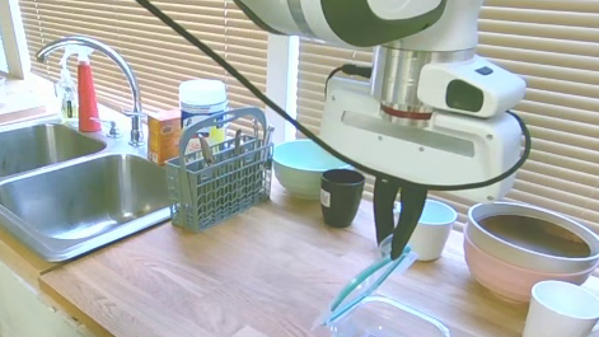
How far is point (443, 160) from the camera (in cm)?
44.7
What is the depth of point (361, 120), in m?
0.50
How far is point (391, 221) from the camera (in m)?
0.53
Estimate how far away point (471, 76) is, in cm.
39.4
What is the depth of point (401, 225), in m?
0.51
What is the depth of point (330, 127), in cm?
52.8
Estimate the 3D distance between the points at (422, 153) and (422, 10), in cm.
13.8
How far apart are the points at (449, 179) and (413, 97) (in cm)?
8.3
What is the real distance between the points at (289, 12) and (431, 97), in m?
0.14
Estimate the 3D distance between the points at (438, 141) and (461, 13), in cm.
10.6
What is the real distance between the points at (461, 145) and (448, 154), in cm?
1.3
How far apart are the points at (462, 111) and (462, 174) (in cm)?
5.7
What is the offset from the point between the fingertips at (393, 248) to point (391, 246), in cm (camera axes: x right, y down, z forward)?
-0.7, -0.3, -1.3
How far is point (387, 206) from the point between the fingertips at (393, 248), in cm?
5.5
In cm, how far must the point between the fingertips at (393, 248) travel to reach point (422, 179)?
10.0
